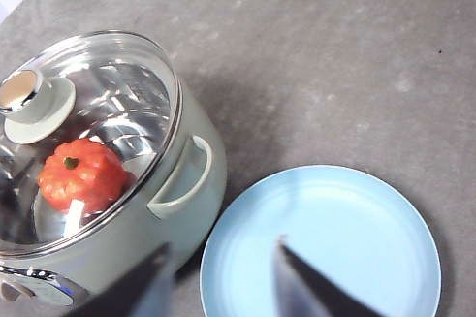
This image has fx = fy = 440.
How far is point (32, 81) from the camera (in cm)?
35.8
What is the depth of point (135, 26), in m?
0.706
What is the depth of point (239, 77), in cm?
55.9
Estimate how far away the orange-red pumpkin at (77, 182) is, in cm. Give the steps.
Real size ≈ 7.6 cm
Edge pixels: (52, 207), (110, 150)
Apparent size = √((110 − 52)² + (207 − 150)²) = 81 px
Depth = focal length × real size / apparent size = 440 × 7.6 / 81 = 41.3 cm
